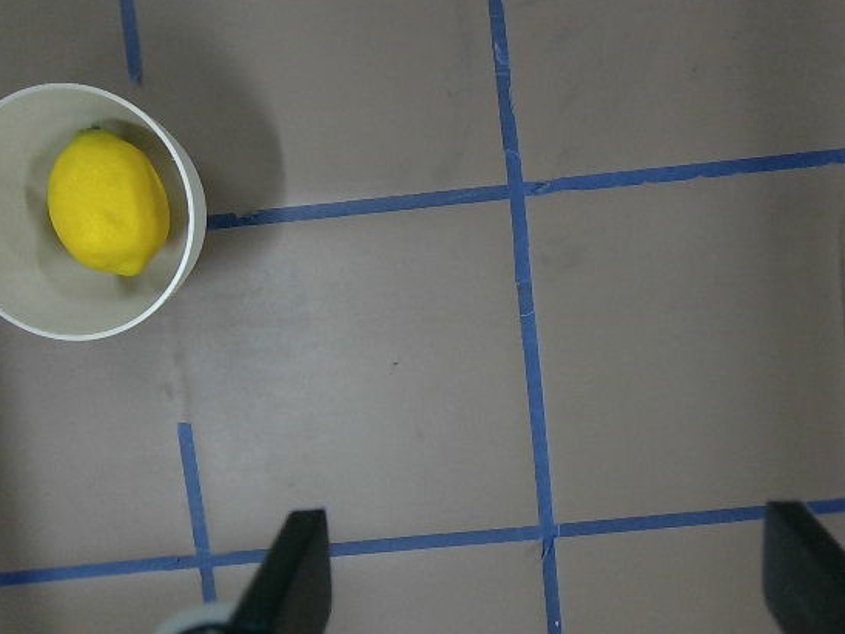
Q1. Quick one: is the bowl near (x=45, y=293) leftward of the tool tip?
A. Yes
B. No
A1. A

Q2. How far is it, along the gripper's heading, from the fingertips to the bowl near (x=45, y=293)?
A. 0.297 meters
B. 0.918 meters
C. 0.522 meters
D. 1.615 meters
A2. A

